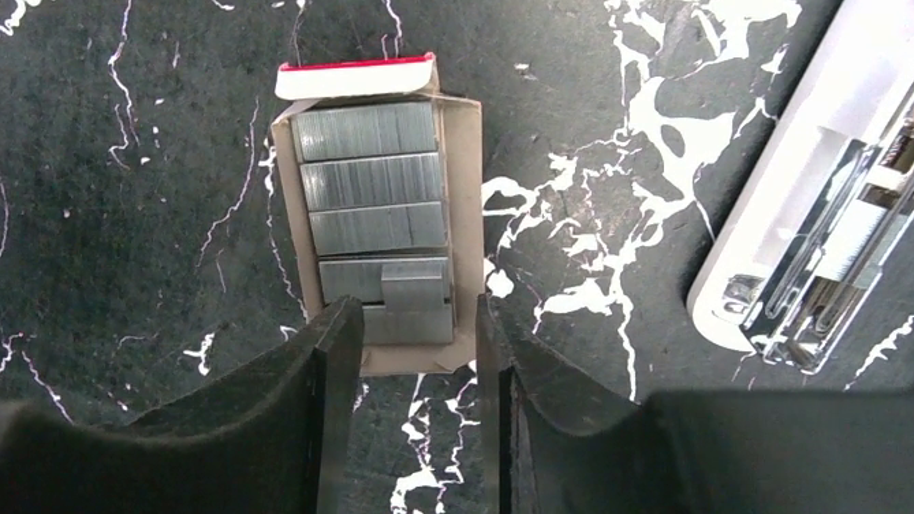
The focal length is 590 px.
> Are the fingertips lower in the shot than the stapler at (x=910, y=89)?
yes
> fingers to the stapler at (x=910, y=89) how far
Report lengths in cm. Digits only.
11
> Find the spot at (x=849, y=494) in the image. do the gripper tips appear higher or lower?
higher
